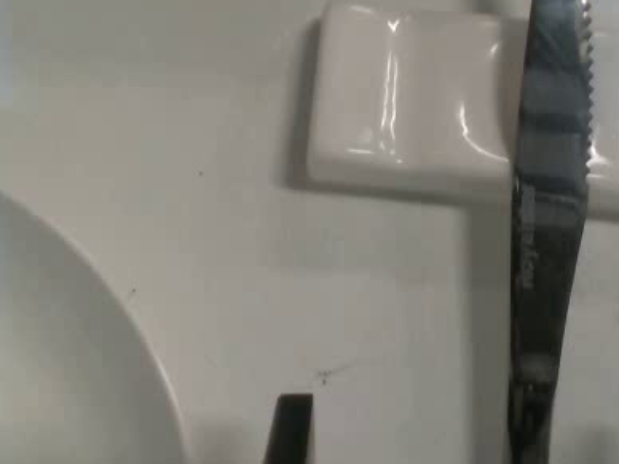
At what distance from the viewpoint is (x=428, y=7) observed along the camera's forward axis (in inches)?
9.72

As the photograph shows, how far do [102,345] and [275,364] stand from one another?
4.1 cm

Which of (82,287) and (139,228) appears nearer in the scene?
(82,287)

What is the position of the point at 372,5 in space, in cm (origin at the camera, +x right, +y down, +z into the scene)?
(1.6, -5.7, 24.6)

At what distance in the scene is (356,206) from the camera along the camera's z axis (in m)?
0.239

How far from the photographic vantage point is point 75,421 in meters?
0.223

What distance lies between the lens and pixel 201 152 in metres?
0.241

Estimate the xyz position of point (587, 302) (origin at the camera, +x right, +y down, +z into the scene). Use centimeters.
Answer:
(6.9, 1.7, 23.6)

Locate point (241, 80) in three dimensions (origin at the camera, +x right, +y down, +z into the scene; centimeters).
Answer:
(-1.7, -3.8, 24.3)

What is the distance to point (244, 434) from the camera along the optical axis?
23.0 centimetres

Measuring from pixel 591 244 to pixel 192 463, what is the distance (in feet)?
0.362

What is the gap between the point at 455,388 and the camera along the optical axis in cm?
23.2

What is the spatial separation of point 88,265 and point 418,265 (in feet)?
0.259

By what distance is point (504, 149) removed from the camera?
226 mm

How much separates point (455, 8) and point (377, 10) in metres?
0.025

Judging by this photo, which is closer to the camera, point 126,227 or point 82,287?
point 82,287

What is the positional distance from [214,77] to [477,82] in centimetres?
6.5

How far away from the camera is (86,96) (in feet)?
0.794

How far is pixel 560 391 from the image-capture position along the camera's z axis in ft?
0.763

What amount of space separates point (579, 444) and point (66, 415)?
12.2cm
